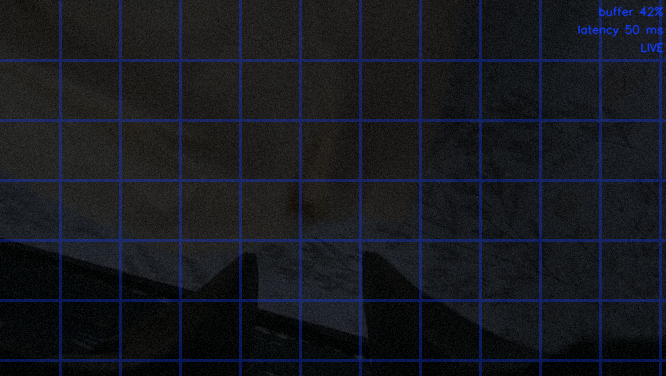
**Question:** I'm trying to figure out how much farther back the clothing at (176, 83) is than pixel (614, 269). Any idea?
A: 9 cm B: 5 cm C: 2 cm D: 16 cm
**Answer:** B

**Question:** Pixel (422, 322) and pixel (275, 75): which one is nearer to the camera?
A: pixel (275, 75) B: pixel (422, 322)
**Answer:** B

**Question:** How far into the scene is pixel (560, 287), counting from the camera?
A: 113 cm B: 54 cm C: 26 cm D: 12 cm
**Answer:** C

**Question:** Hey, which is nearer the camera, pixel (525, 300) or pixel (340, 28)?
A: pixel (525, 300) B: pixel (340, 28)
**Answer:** B

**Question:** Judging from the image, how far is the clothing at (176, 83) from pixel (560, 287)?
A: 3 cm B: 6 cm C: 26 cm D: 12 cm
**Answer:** C

